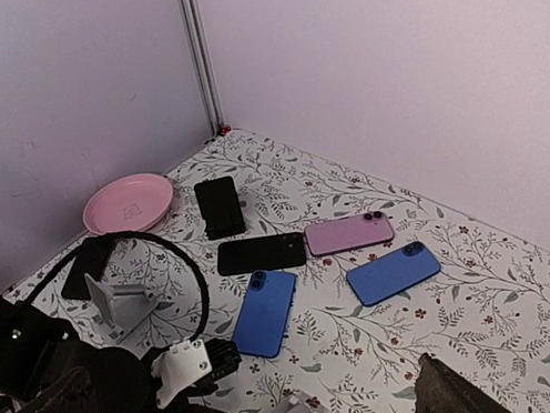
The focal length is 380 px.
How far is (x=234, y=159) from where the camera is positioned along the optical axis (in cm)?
85.2

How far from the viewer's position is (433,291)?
21.02 inches

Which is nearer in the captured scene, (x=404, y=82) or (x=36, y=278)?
(x=404, y=82)

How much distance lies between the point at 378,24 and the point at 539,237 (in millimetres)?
449

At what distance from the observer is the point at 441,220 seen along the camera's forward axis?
0.636 m

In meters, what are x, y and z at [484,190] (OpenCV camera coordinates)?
(0.360, -0.026, 0.584)

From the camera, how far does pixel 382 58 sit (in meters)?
0.578

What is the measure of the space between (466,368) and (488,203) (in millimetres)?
293

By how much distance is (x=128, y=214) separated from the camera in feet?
2.420

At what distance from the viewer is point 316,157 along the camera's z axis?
0.817m

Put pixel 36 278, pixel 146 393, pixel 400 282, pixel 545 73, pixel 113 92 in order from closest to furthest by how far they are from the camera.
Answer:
1. pixel 146 393
2. pixel 545 73
3. pixel 400 282
4. pixel 36 278
5. pixel 113 92

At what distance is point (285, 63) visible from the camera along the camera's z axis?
72.1cm

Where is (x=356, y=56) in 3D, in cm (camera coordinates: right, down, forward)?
(14.3, -25.7, 60.7)

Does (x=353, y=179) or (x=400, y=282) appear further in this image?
(x=353, y=179)

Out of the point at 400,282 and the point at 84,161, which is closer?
the point at 400,282

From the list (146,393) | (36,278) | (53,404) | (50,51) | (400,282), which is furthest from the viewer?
(36,278)

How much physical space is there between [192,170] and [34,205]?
1.187ft

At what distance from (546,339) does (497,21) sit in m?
0.452

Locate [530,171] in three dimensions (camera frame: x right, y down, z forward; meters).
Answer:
(0.404, -0.052, 0.503)

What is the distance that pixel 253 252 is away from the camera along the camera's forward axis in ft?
2.070

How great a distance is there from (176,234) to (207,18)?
490mm

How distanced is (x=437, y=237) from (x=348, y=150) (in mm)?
253

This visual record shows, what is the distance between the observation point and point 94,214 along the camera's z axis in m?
0.731
